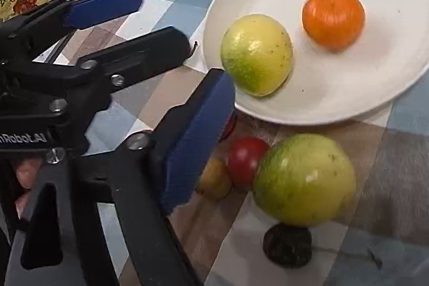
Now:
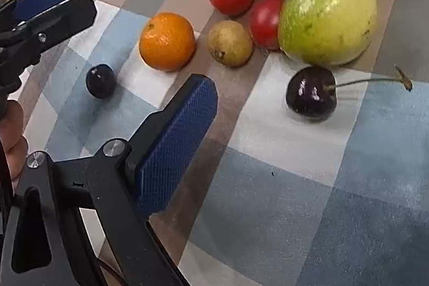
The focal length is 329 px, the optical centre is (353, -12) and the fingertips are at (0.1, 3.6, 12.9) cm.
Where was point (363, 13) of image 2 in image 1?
[336, 195]
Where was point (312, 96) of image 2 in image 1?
[289, 252]
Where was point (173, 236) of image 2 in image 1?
out of view
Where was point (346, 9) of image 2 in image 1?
[319, 190]
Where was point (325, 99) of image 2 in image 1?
[300, 256]
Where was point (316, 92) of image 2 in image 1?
[293, 248]
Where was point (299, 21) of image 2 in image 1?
[271, 198]
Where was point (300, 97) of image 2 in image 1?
[276, 253]
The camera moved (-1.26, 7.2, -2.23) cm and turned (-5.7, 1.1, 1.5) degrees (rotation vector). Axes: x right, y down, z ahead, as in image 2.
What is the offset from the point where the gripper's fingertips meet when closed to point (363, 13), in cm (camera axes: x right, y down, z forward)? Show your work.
Same point in image 1: (336, 195)
Lens distortion: too large to triangulate
Estimated depth ≈ 17.0 cm
Right of the camera = (x - centre x) * depth / focal length = (363 - 353) * 17.0 / 329 = 0.5 cm
Down from the camera = (y - centre y) * depth / focal length = (13 - (-12)) * 17.0 / 329 = 1.3 cm
Offset = (right, down, depth) - fingertips = (0.5, 1.3, 17.0) - (0.1, 3.6, 12.9) = (0.4, -2.3, 4.1) cm
Between the fingers? no
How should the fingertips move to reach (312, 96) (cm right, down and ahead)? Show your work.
Same point in image 1: (289, 252)
Lens distortion: too large to triangulate
Estimated depth ≈ 16.6 cm
Right of the camera ≈ -2.1 cm
Down from the camera ≈ 5.7 cm
Offset = (right, down, depth) - fingertips = (-2.1, 5.7, 16.6) - (0.1, 3.6, 12.9) = (-2.2, 2.1, 3.7) cm
Between the fingers? no
